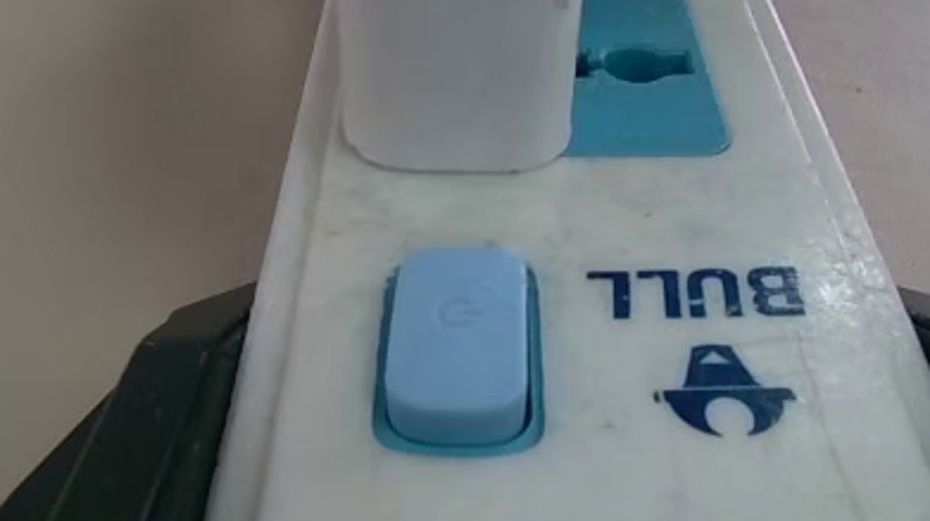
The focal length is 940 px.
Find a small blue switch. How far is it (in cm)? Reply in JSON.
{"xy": [460, 315], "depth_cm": 7.5}
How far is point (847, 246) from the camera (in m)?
0.085
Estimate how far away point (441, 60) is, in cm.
8.5
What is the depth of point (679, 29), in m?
0.110
